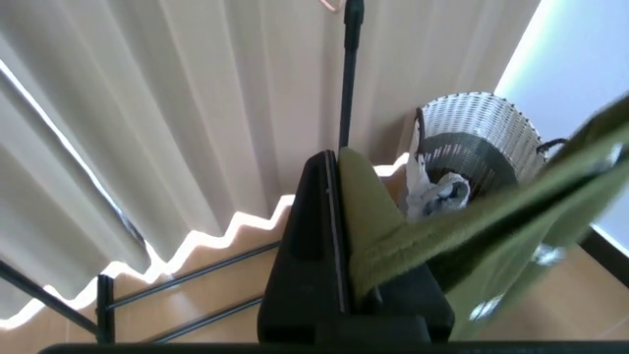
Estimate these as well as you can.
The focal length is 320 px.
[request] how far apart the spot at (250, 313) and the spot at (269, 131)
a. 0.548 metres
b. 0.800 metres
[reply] a.
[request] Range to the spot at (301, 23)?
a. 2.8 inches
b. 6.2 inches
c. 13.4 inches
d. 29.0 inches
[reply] d.
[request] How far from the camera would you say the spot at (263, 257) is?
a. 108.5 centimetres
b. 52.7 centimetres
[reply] a.
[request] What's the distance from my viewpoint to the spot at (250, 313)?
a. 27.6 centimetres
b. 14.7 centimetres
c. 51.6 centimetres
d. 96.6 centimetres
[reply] d.
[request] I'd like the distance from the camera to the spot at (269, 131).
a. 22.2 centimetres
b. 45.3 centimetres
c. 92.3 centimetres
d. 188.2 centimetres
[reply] c.
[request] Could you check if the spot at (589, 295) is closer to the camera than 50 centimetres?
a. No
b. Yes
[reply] a.
